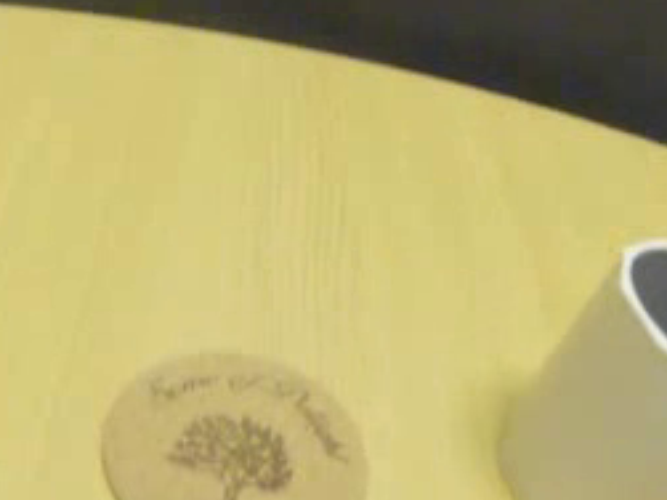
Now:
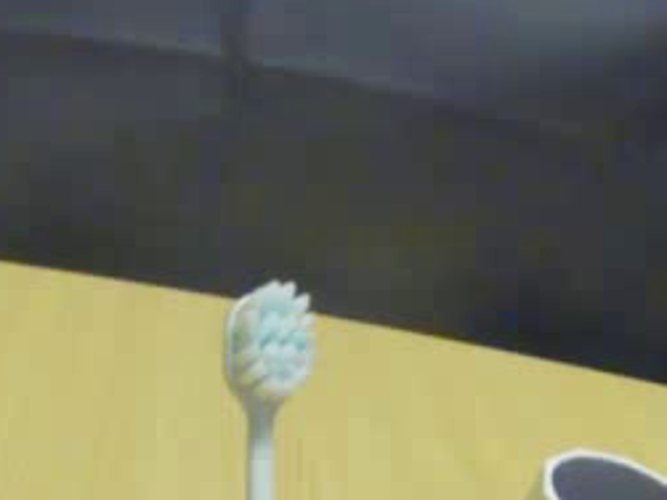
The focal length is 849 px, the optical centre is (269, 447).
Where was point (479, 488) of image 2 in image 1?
[543, 263]
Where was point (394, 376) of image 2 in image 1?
[457, 143]
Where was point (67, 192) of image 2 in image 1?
out of view
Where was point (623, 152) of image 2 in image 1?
out of view
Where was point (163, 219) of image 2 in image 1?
out of view
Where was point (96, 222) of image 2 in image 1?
out of view
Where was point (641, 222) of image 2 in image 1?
out of view
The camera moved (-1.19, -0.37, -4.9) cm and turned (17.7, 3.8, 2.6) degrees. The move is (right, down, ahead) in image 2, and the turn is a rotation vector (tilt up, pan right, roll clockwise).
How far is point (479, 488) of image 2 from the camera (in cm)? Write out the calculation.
Match in image 1: (543, 263)
Lens distortion: too large to triangulate
Estimated depth ~ 52.7 cm
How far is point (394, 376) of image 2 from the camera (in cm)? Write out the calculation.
Match in image 1: (457, 143)
Lens distortion: too large to triangulate
Estimated depth ~ 63.6 cm
